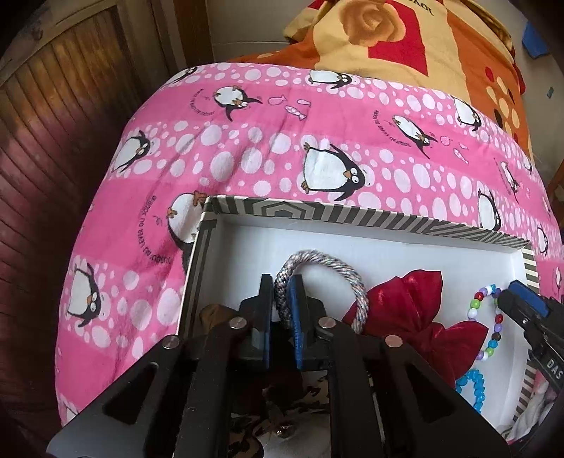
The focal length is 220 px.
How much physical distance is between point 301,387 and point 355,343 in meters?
0.048

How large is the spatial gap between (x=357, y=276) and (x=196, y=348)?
98 mm

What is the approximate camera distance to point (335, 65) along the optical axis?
245 millimetres

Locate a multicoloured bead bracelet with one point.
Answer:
(497, 329)

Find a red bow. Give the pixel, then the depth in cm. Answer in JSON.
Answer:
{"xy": [420, 292], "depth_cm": 10.6}

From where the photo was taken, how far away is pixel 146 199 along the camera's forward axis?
0.471 ft

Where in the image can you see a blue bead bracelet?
(472,388)

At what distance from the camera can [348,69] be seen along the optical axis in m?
0.232

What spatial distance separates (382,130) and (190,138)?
17.9cm

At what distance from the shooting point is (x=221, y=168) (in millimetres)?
156

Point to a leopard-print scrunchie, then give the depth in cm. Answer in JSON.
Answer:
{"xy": [300, 398], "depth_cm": 8.6}

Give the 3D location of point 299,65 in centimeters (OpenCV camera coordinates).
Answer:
(3.2, -26.3, 27.3)

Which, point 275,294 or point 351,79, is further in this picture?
point 351,79

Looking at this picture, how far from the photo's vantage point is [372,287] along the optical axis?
133mm

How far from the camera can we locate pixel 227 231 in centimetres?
14.1

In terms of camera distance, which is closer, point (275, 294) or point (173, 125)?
point (275, 294)

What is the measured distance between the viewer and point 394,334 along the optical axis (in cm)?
10.0

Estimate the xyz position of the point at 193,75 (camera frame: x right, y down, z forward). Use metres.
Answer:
(-0.107, -0.193, 0.205)

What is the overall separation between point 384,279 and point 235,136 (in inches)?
6.31

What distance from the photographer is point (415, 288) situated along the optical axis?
0.357 ft

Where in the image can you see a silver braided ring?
[328,262]

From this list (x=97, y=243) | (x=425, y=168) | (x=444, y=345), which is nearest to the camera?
(x=444, y=345)
